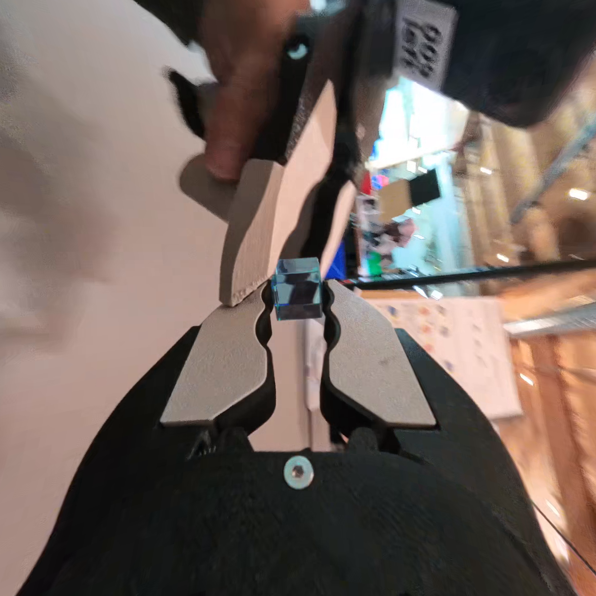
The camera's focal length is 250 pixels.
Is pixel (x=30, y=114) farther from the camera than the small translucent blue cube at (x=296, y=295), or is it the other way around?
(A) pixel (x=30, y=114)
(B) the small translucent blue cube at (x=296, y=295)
A
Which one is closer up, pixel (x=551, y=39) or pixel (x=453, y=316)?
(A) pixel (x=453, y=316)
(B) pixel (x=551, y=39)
B
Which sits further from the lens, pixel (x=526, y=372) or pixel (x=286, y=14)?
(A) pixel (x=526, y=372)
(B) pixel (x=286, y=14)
A
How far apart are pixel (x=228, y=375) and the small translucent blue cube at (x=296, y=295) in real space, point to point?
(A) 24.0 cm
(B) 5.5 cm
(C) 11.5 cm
B
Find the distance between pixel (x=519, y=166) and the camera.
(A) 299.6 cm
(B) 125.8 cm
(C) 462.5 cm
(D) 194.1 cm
C
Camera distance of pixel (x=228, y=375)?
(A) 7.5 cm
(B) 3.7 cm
A
